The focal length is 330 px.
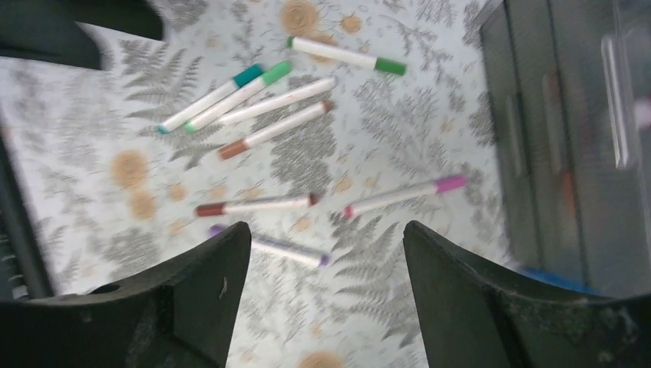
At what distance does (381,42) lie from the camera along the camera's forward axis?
341mm

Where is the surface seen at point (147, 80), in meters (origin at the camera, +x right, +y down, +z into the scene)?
(-0.191, -0.113, 0.348)

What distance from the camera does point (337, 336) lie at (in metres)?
0.339

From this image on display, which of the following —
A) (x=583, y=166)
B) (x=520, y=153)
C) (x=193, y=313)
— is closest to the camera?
(x=193, y=313)

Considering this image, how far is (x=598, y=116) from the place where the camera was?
194mm

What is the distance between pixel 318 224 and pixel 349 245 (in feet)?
0.125

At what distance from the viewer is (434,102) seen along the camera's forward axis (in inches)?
13.33

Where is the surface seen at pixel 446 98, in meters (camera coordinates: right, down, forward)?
(0.120, -0.091, 0.338)

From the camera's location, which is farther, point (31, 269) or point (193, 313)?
point (31, 269)

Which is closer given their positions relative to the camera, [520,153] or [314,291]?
[520,153]

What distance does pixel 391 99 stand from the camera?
1.116 ft

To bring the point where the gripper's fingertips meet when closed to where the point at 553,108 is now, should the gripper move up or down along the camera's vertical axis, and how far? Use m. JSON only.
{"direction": "up", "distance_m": 0.071}

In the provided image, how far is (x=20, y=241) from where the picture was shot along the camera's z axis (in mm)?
350

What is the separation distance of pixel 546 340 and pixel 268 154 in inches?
12.28

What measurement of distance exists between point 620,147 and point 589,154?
0.061 ft

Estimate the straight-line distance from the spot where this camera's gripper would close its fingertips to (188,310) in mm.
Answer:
75

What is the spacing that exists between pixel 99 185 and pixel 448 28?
0.401 m

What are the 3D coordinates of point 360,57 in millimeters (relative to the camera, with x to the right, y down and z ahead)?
(32, -130, 332)

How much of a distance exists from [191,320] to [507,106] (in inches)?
11.91

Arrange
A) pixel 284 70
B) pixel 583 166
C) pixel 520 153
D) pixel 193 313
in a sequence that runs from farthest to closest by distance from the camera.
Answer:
pixel 284 70
pixel 520 153
pixel 583 166
pixel 193 313

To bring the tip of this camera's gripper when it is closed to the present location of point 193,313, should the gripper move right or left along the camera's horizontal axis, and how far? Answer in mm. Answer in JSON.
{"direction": "left", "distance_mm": 35}

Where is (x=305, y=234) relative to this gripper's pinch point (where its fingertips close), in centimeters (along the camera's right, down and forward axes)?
(-2.3, 2.9, 19.2)

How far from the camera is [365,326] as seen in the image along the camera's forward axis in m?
0.338

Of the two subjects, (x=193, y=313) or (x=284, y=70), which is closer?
(x=193, y=313)

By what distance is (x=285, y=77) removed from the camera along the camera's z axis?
344 mm

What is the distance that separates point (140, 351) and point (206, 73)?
0.334 meters

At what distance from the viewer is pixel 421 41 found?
340 mm
